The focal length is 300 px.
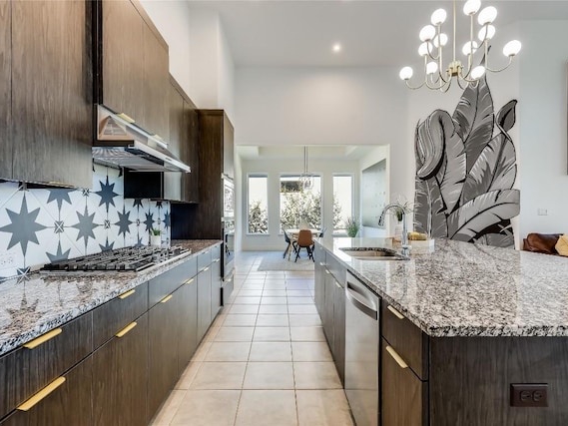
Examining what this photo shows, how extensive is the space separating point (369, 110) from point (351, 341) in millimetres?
5048

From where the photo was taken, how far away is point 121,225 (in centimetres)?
253

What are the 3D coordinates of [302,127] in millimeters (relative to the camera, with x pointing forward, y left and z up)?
(5742, -364, 1641)

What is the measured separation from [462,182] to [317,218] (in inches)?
204

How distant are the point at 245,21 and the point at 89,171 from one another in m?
3.87

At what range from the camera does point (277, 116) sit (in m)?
5.73

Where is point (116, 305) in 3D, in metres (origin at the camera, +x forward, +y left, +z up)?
(1.30, 0.73, -0.40)

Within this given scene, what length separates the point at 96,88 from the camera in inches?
62.3

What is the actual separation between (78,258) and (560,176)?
595cm

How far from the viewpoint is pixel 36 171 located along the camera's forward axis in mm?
1206

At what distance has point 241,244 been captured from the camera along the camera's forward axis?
951 centimetres

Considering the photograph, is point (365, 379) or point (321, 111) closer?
point (365, 379)

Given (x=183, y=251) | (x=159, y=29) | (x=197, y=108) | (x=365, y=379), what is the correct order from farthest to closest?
(x=197, y=108), (x=159, y=29), (x=183, y=251), (x=365, y=379)

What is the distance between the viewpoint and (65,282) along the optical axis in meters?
1.38

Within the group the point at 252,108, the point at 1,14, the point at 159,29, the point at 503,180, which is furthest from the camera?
the point at 252,108

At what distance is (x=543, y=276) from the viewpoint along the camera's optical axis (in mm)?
1438

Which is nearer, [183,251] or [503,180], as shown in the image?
[183,251]

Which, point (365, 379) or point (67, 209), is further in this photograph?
point (67, 209)

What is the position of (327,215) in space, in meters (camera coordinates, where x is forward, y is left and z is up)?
(9.78, -1.43, -0.09)

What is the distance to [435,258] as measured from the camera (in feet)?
6.69

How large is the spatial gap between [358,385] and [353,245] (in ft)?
4.55

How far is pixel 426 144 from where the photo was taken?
5495mm

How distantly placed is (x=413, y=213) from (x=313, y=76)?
327cm
